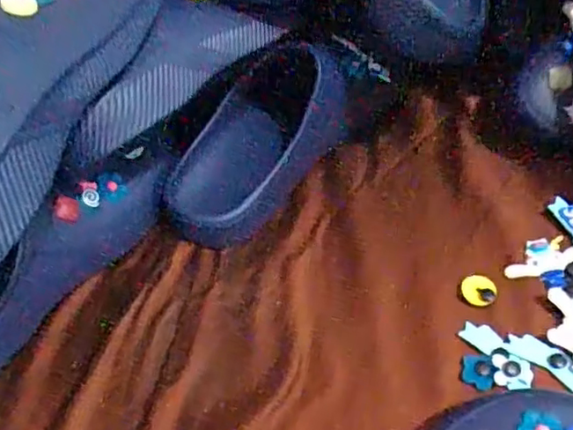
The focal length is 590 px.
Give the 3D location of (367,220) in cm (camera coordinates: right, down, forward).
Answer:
(6.9, 0.5, 50.8)

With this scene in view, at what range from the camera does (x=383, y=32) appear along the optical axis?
0.526 m

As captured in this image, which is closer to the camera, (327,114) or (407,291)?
(407,291)

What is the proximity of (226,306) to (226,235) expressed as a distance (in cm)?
6.1

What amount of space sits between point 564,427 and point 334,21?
0.360m

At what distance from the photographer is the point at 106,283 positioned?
475mm

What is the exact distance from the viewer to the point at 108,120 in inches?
16.12

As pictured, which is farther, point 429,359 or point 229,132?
point 229,132

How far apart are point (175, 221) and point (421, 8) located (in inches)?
11.10

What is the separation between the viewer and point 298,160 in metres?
0.530

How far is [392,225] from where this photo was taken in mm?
504

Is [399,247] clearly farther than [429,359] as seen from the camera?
Yes

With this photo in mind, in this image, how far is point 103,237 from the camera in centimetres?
47.0

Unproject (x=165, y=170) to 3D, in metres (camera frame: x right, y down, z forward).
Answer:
(-0.102, -0.037, 0.498)

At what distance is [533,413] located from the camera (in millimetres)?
343

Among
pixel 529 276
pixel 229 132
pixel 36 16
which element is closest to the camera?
pixel 36 16

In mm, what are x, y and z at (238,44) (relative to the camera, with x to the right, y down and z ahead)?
(-40, -139, 485)

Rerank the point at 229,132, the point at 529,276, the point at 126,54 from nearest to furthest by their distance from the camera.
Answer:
the point at 126,54 < the point at 529,276 < the point at 229,132

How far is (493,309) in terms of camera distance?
437 mm

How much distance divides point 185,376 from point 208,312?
2.09 inches

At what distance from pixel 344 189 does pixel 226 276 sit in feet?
0.440

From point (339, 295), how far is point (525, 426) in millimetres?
165

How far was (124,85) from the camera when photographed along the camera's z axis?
0.411m
